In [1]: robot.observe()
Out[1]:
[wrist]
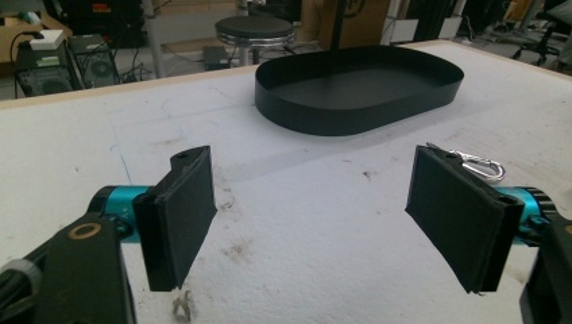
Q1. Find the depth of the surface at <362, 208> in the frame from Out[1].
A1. 21.6 centimetres

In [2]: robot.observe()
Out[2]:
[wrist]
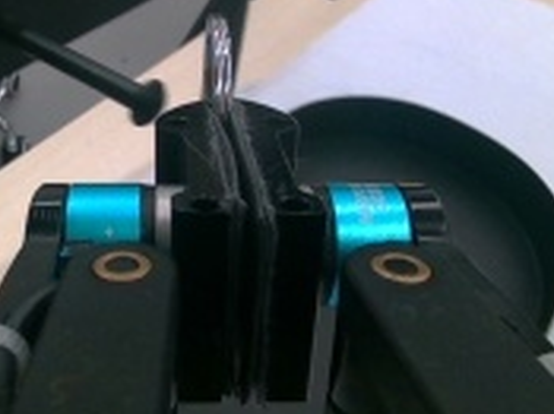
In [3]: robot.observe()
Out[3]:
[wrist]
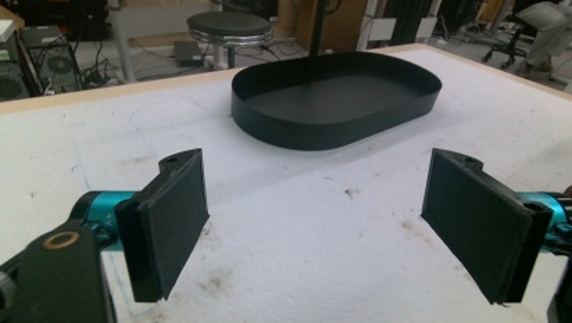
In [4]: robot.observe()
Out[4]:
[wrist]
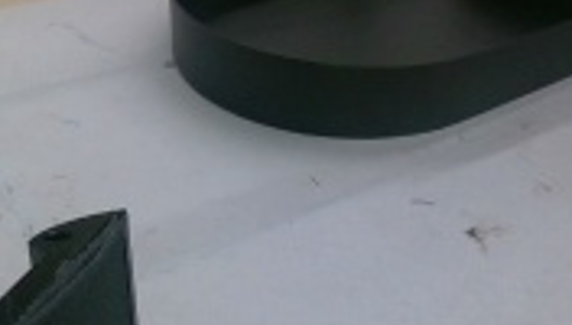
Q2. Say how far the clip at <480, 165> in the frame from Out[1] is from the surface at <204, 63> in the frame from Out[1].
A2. 215.8 centimetres

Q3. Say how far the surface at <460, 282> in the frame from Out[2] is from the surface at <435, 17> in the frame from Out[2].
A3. 47.6 centimetres

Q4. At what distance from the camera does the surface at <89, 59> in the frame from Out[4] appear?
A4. 31.7 centimetres

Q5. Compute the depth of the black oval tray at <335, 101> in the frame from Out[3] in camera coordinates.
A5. 38.4 centimetres

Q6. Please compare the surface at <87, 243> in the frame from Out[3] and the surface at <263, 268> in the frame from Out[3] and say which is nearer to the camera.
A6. the surface at <87, 243> in the frame from Out[3]

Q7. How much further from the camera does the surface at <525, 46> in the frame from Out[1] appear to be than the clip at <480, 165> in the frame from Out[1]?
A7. 273.9 centimetres

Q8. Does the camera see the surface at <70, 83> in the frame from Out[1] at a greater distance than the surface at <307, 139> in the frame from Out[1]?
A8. yes

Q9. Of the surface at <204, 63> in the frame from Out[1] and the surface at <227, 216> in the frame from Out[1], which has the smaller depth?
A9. the surface at <227, 216> in the frame from Out[1]

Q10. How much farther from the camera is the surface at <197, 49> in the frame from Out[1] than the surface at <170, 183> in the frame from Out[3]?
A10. 232.8 centimetres

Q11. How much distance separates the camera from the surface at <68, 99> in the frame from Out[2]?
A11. 133.8 centimetres

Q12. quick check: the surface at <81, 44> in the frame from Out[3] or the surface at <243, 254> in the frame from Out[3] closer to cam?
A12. the surface at <243, 254> in the frame from Out[3]

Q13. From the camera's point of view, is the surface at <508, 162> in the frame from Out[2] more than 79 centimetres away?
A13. no

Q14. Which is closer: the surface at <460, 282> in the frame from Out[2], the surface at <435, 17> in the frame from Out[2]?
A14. the surface at <460, 282> in the frame from Out[2]

